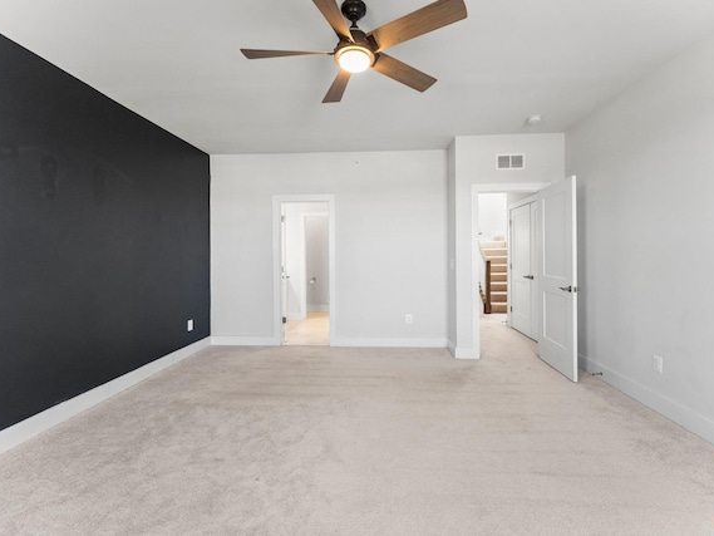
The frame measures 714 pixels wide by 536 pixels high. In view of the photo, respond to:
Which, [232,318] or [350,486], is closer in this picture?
[350,486]

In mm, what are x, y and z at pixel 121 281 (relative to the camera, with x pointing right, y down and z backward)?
(-2165, 128, -3132)

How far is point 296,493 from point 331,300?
2828 mm

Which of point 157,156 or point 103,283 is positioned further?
point 157,156

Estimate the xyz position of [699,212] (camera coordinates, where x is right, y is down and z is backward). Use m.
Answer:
(2.27, -0.36, -2.08)

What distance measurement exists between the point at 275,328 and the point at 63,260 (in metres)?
2.42

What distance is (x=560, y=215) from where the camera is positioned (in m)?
3.28

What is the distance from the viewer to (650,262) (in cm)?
249

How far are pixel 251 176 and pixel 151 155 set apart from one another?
4.16 ft

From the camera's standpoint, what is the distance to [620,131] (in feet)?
9.24

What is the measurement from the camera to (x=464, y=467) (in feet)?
6.02

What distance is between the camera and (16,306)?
88.8 inches

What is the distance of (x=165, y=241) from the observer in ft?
12.2

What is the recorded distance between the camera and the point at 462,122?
3443 millimetres

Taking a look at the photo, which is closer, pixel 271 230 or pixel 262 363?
pixel 262 363

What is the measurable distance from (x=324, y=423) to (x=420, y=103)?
2848mm

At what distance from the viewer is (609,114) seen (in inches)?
117

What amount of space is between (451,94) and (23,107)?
317 centimetres

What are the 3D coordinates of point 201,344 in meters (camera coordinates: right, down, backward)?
(-2.02, 1.00, -4.40)

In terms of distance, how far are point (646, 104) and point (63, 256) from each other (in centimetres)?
468

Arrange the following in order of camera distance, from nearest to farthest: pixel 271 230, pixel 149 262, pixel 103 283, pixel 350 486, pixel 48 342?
1. pixel 350 486
2. pixel 48 342
3. pixel 103 283
4. pixel 149 262
5. pixel 271 230

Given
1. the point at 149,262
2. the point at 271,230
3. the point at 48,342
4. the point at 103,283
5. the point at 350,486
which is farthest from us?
the point at 271,230

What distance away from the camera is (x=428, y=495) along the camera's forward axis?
1.63m
